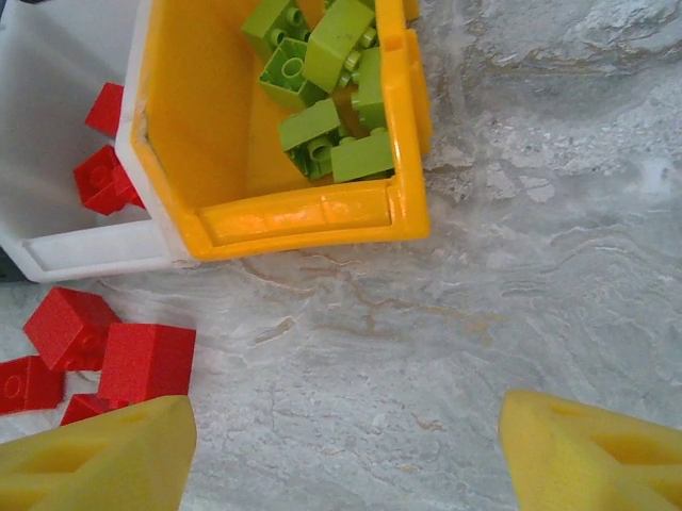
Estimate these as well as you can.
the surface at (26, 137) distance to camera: 24.6 cm
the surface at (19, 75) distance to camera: 24.7 cm
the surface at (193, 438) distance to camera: 9.4 cm
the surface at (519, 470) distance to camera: 8.5 cm
